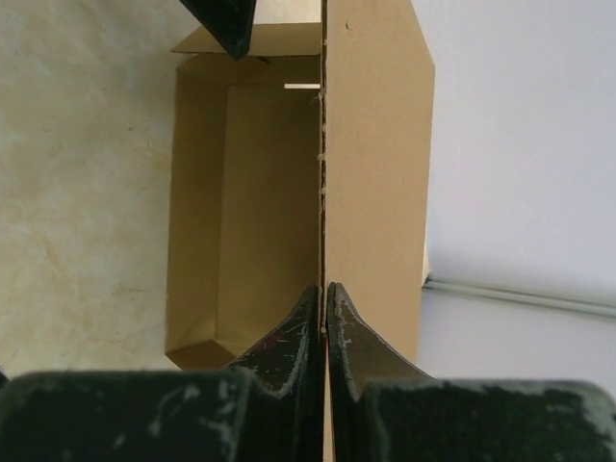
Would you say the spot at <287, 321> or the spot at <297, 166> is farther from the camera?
spot at <297, 166>
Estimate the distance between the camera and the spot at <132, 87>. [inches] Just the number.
13.3
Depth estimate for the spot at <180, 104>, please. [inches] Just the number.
14.8
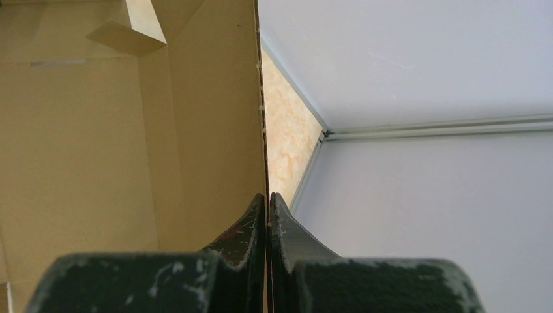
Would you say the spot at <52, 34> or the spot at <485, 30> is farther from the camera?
spot at <485, 30>
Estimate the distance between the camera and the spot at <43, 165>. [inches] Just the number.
10.8
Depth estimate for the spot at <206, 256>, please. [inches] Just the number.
1.3
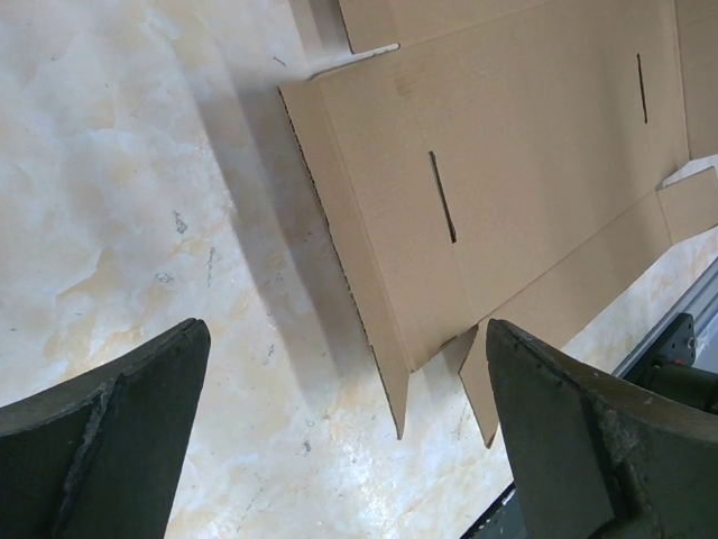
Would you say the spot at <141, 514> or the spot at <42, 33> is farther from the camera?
spot at <42, 33>
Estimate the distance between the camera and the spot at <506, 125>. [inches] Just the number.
13.1
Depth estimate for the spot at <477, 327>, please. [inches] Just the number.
13.4
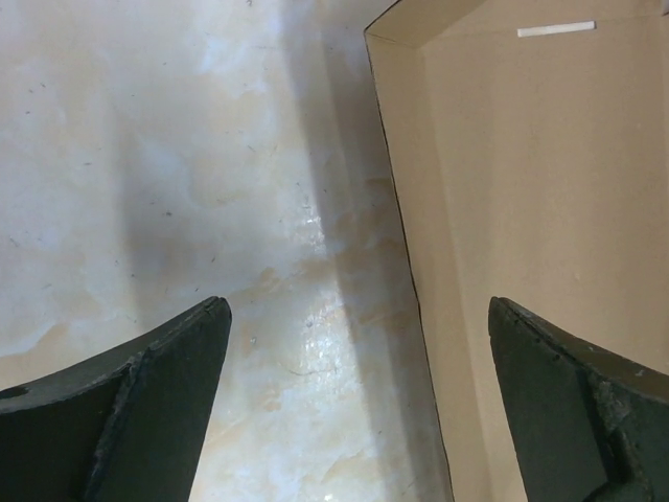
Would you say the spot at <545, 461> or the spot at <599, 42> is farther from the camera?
spot at <599, 42>
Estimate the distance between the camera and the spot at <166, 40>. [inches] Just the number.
6.0
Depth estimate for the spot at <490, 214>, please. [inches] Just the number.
8.7
